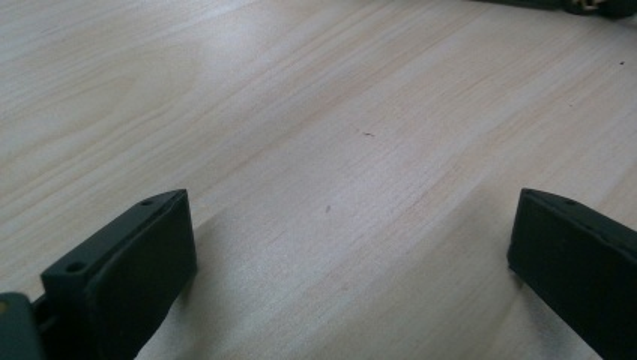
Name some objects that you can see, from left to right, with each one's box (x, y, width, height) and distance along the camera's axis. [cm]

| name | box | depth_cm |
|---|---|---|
| black object | [0, 190, 197, 170] | 6.2 |
| black object | [508, 189, 129, 171] | 7.2 |

